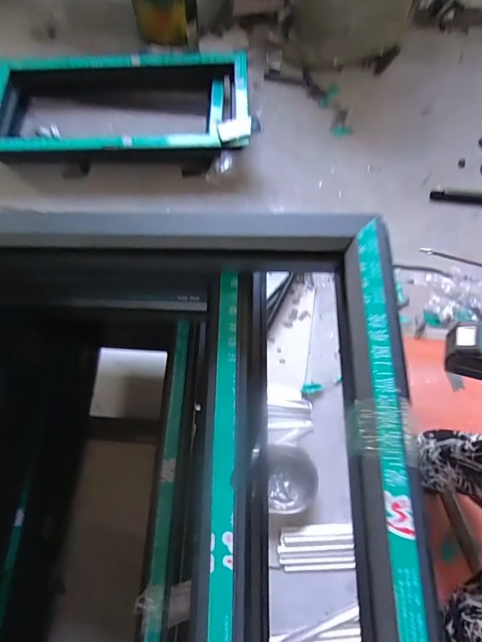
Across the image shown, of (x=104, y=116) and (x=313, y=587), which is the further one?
(x=104, y=116)

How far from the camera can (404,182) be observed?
5.112 feet

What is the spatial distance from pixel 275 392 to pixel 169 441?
0.658 meters

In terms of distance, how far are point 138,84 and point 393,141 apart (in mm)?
1072

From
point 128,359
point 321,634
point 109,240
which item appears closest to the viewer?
point 109,240

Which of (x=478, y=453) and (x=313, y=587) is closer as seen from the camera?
(x=478, y=453)

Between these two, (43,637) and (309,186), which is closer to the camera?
(43,637)

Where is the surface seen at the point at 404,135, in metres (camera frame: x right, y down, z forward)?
(0.664, -0.759, 1.663)

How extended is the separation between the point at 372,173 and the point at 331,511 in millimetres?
1225

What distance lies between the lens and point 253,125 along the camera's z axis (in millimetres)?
1521

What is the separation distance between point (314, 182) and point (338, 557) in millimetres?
1277

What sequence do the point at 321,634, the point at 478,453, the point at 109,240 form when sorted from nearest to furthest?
1. the point at 109,240
2. the point at 478,453
3. the point at 321,634

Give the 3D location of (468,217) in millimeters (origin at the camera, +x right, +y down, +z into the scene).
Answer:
(853, -391, 1535)

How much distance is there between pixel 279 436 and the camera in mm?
1162

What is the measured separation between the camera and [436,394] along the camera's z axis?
1.236m

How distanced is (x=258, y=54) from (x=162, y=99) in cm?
46.5

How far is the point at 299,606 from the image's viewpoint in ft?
3.327

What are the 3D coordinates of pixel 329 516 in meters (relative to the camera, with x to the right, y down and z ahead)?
(0.239, 0.533, 1.094)

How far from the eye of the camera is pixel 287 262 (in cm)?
46.1

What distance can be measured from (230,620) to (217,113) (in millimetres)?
1759

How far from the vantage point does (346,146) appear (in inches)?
63.95

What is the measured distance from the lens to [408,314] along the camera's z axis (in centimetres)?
132.8

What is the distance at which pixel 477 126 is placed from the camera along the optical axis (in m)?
1.664
